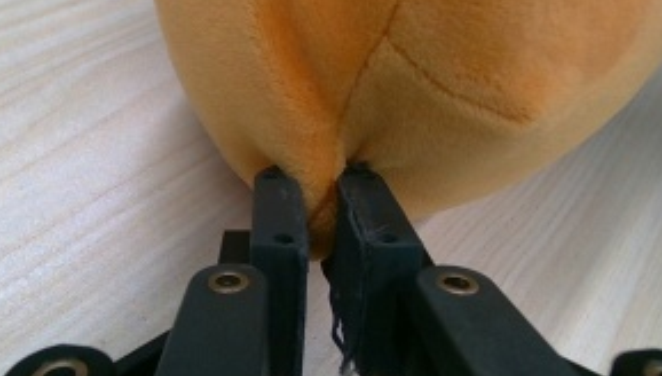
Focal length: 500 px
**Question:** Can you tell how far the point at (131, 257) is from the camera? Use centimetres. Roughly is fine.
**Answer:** 12cm

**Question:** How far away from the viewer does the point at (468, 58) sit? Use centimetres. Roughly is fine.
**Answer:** 9cm

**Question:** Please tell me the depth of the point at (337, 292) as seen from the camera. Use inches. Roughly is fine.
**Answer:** 4in

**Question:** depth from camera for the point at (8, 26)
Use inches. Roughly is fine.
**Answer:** 6in

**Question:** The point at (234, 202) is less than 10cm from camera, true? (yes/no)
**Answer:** no

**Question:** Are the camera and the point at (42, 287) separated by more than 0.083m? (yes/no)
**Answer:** yes

